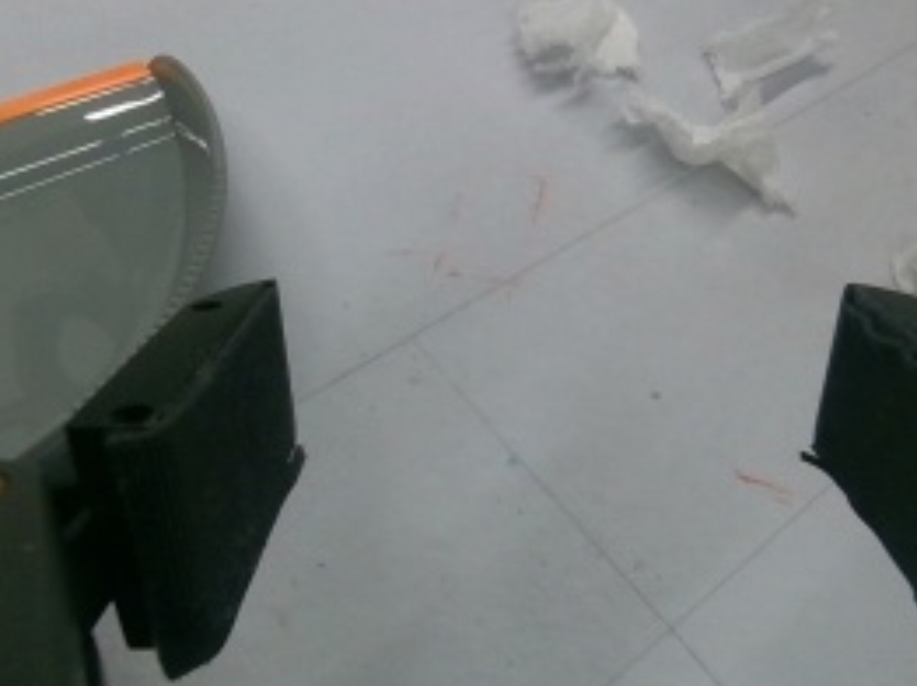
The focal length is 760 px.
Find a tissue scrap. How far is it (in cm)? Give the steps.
Position in the image: (579, 36)
Edge pixels: (519, 29), (635, 29)
Apparent span = 635 - 519 = 116 px
Actual span ≈ 4.2 cm
Distance from the camera = focal length * actual span / apparent span = 760 * 4.2 / 116 = 27.5 cm
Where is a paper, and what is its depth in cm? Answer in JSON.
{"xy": [736, 145], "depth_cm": 23.1}
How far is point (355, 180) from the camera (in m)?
0.221
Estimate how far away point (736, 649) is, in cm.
15.6
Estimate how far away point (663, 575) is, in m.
0.163
